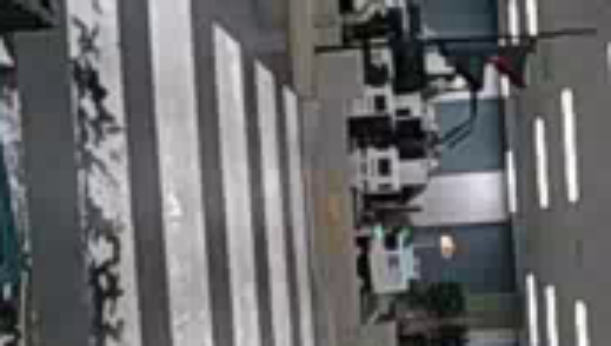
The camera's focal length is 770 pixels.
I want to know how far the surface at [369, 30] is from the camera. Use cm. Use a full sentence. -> From where the picture was taken, the surface at [369, 30] is about 828.0 centimetres away.
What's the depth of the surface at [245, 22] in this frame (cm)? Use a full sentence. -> The surface at [245, 22] has a depth from the camera of 491.4 centimetres.
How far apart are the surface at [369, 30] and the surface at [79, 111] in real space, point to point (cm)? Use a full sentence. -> The distance of the surface at [369, 30] from the surface at [79, 111] is about 605.6 centimetres.
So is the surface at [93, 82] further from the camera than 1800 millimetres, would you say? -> Yes
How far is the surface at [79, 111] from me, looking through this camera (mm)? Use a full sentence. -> From the lens, the surface at [79, 111] is about 2538 millimetres away.
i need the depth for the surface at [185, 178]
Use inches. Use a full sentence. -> The surface at [185, 178] is at a depth of 138.4 inches.
